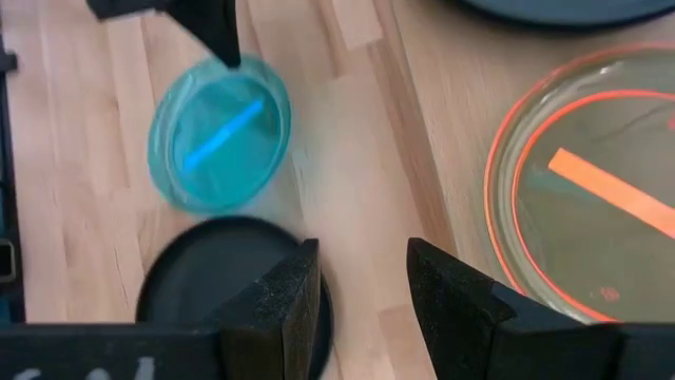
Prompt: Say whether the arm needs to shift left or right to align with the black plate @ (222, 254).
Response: Left

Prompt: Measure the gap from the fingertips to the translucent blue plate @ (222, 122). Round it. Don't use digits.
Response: Twelve inches

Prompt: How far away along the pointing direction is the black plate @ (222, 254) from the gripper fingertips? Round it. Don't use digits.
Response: Eight inches

